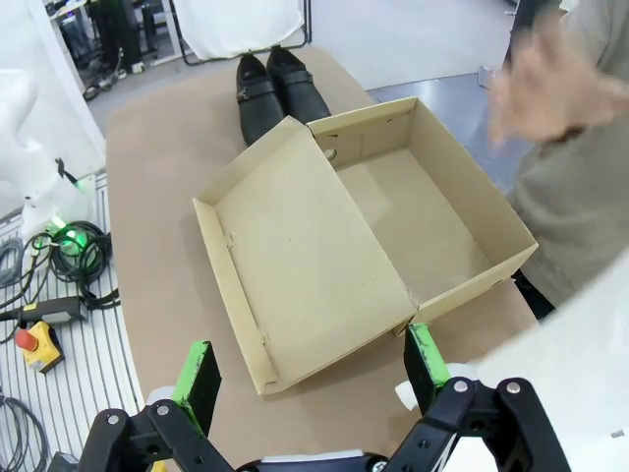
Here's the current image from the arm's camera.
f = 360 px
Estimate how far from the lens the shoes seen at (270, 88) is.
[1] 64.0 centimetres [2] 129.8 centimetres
[1]
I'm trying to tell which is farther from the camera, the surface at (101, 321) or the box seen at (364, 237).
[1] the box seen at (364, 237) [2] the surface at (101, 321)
[2]
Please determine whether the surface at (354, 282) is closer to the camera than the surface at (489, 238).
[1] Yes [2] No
[1]
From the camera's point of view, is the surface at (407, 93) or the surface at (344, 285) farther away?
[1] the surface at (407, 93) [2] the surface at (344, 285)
[1]
